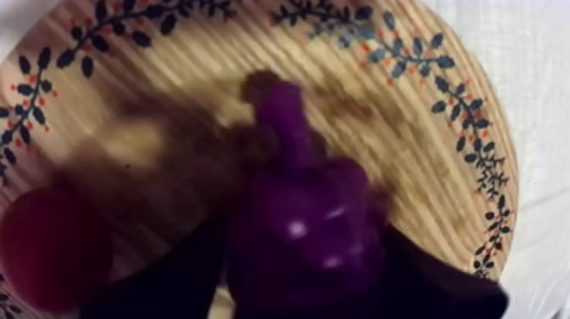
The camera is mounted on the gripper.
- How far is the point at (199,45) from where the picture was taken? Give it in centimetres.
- Approx. 11.1 centimetres.
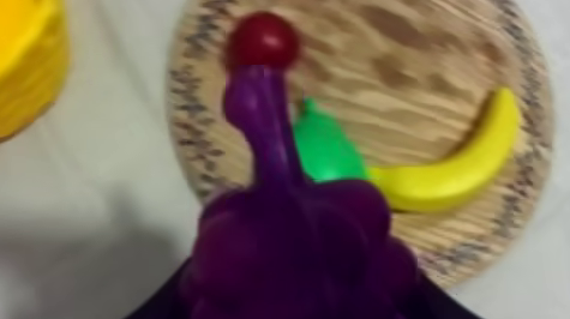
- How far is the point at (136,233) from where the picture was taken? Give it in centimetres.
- Approx. 32.4 centimetres.
